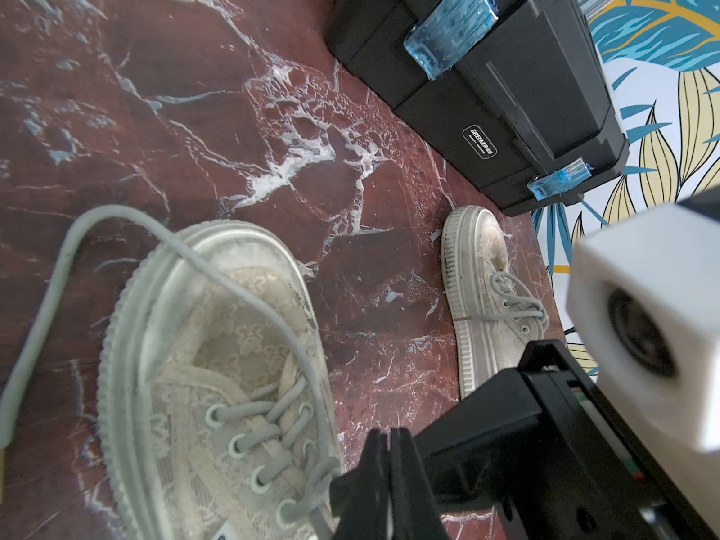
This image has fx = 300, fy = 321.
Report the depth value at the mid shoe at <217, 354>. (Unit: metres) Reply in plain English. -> The depth of the mid shoe at <217, 354> is 0.149 metres.
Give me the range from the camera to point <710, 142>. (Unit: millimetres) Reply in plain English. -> The camera sees point <710, 142> at a depth of 439 millimetres.
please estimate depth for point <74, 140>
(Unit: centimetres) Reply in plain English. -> Seen from the camera, point <74, 140> lies at a depth of 16.8 centimetres.
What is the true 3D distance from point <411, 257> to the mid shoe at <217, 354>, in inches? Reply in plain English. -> A straight line from point <411, 257> to the mid shoe at <217, 354> would be 8.4 inches long.
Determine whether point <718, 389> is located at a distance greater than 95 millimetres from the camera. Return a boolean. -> False
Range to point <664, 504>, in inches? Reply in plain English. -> The z-distance from the camera to point <664, 504> is 3.0 inches.
